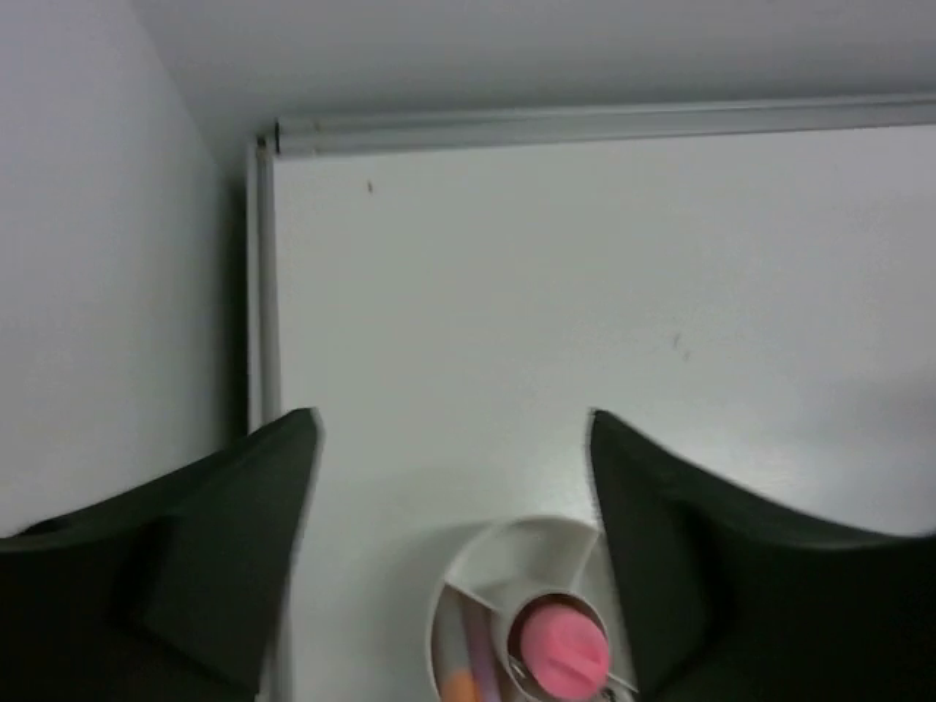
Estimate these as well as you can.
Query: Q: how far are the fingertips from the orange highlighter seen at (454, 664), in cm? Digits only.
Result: 24.9
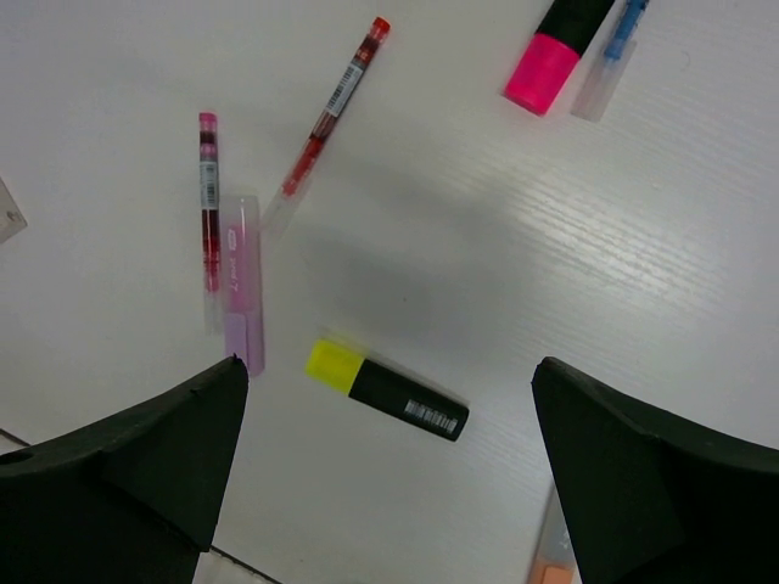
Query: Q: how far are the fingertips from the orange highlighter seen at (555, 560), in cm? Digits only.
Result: 23.0
